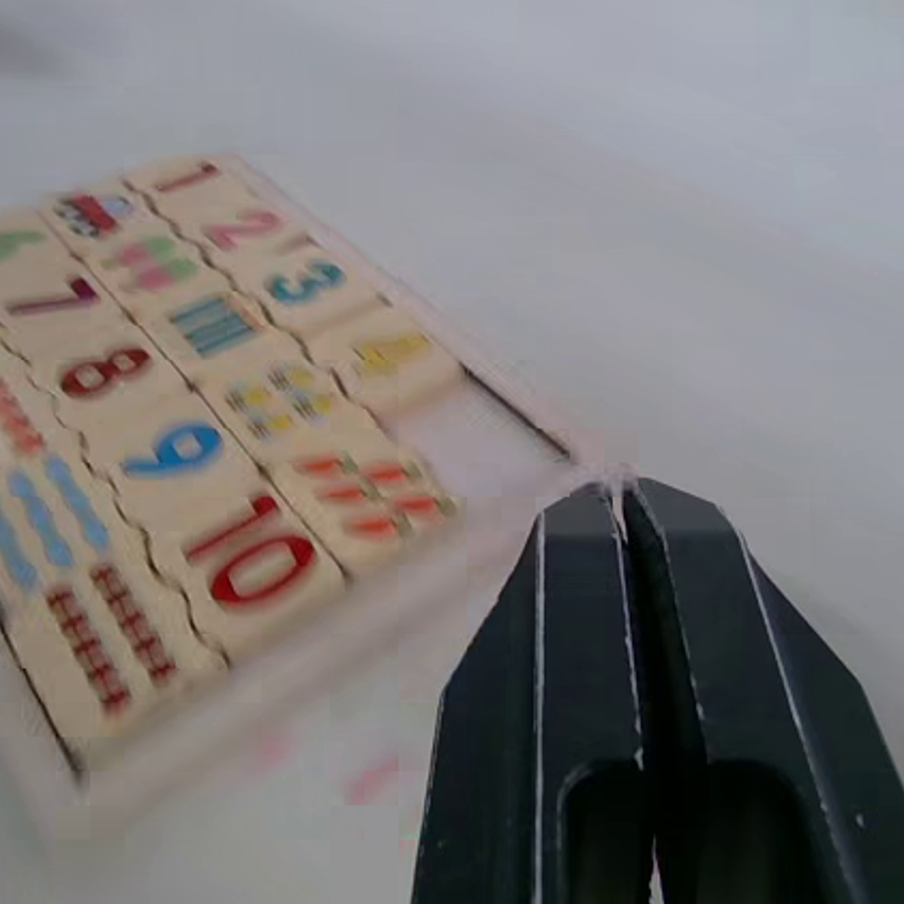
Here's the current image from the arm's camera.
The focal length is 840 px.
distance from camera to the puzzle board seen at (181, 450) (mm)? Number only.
186
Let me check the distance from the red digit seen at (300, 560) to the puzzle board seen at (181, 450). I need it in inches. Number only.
1.7
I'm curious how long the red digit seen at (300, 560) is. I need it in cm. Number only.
2.1
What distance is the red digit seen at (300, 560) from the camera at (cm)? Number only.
16.6
